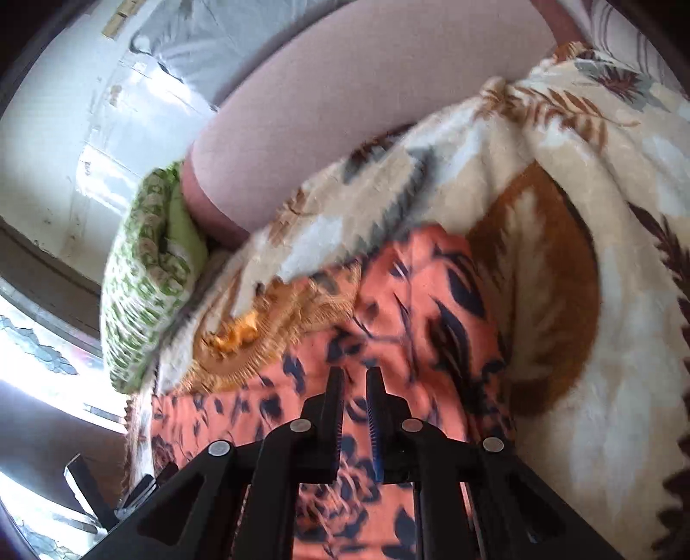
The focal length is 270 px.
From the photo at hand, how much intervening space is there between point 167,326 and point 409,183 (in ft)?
1.552

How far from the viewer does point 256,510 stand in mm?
43

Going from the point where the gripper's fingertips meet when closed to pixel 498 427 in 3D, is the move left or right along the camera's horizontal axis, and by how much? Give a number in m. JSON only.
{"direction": "right", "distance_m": 0.060}

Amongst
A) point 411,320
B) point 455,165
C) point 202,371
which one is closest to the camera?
point 411,320

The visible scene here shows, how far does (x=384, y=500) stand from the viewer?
0.105m

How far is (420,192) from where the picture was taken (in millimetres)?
199

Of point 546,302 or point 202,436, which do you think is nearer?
point 546,302

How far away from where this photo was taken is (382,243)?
0.660 ft

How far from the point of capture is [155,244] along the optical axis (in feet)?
1.268

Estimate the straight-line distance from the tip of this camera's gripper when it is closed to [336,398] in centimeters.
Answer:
3.5

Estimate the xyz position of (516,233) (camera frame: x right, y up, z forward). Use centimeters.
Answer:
(10.1, 4.2, 13.4)

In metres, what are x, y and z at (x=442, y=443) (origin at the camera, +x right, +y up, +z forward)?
(0.027, -0.041, 0.066)

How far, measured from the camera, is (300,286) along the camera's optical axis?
8.87 inches

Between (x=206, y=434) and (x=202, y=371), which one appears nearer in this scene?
(x=206, y=434)

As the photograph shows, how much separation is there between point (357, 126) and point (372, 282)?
25.2 cm

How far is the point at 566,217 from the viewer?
0.374 ft

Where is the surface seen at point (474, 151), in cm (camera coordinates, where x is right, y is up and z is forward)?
(9.9, 12.0, 16.8)

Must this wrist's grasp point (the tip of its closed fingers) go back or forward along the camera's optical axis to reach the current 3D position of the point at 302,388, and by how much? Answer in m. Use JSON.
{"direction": "forward", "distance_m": 0.036}

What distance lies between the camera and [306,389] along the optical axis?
0.533ft

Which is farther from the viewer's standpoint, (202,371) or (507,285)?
(202,371)

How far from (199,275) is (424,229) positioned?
0.415 m

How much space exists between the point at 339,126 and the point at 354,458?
364mm

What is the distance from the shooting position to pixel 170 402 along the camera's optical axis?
27.8 cm

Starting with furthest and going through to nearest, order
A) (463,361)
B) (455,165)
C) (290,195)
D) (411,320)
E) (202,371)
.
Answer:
(290,195) → (202,371) → (455,165) → (411,320) → (463,361)

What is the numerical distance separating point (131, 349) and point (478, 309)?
2.003ft

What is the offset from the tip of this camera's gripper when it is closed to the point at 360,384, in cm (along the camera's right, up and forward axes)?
(0.5, -1.0, 1.7)
